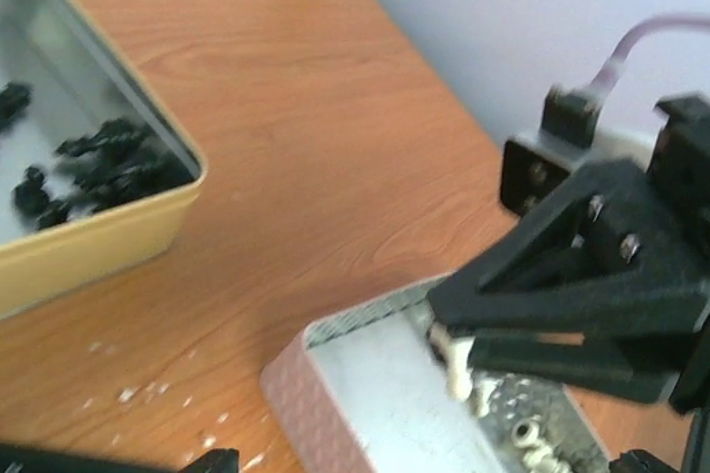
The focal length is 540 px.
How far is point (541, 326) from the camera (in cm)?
15.8
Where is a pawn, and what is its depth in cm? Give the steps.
Location: (32, 200)
Endpoints: (25, 170), (35, 216)
Apparent size = sqrt((35 - 25)^2 + (216 - 170)^2) = 47 px
Real size: about 2.2 cm
Depth = focal length * real size / apparent size = 540 * 2.2 / 47 = 25.3 cm
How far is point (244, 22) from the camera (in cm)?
45.5
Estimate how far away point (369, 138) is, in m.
0.476
